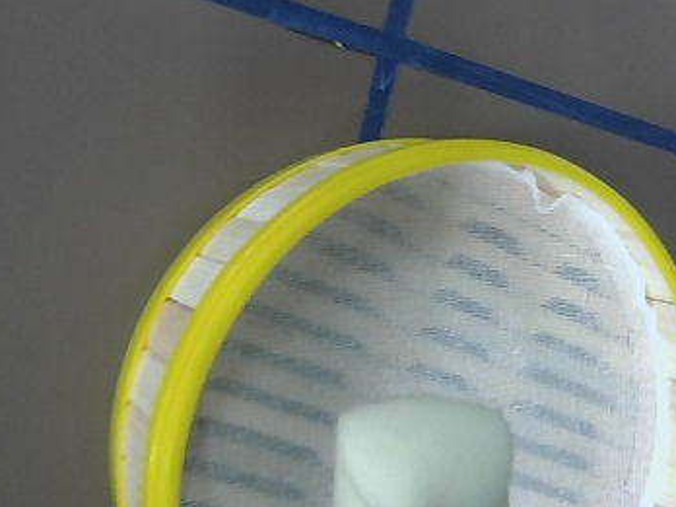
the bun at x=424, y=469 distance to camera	0.153 m
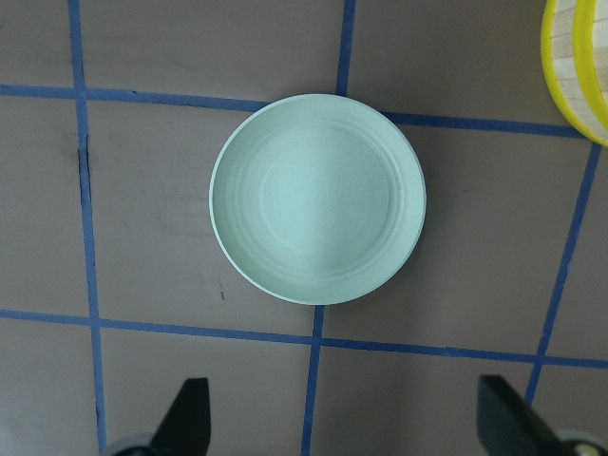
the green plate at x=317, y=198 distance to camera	0.427 m
